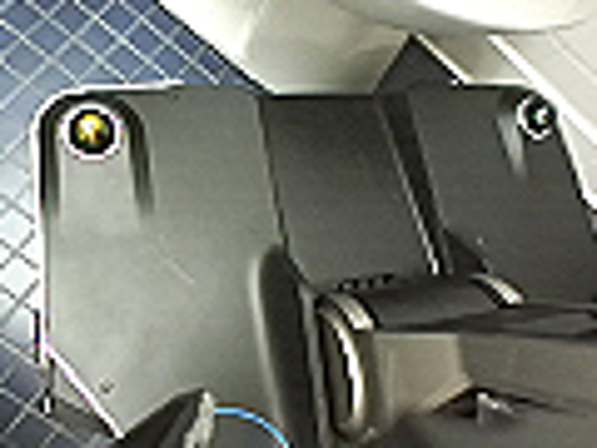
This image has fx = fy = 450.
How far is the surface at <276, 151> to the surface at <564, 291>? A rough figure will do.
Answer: The vector from the surface at <276, 151> to the surface at <564, 291> has a length of 0.37 metres.
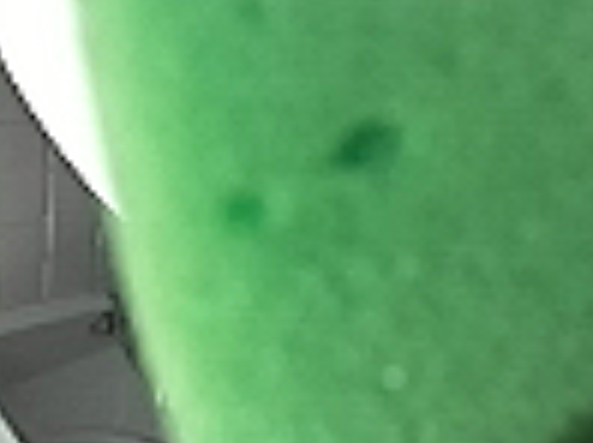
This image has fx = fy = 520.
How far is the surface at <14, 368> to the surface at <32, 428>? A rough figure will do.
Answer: The vector from the surface at <14, 368> to the surface at <32, 428> has a length of 0.10 metres.
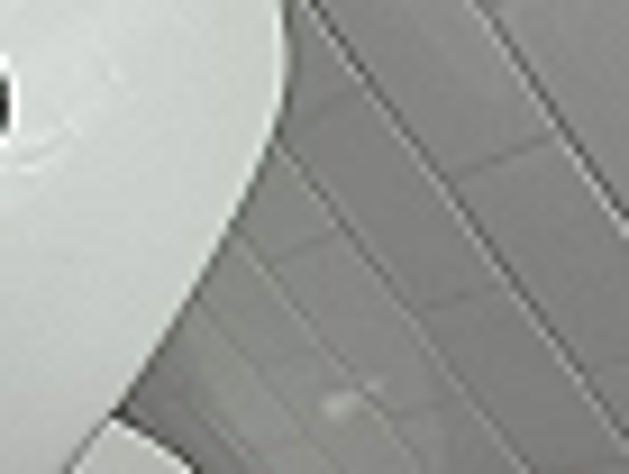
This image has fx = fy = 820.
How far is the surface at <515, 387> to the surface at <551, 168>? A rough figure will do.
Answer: The vector from the surface at <515, 387> to the surface at <551, 168> has a length of 0.17 metres.
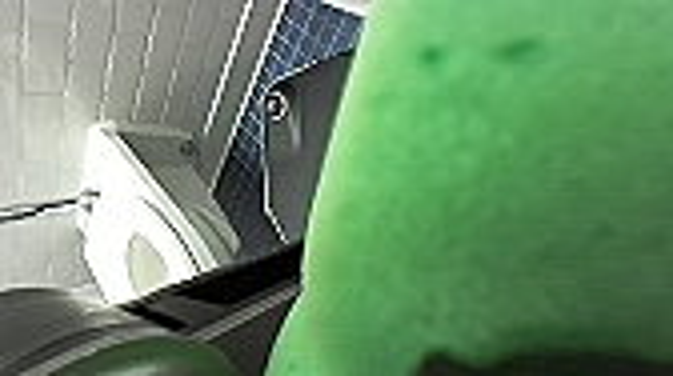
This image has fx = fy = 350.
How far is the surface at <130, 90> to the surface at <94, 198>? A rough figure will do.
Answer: The vector from the surface at <130, 90> to the surface at <94, 198> has a length of 0.30 metres.
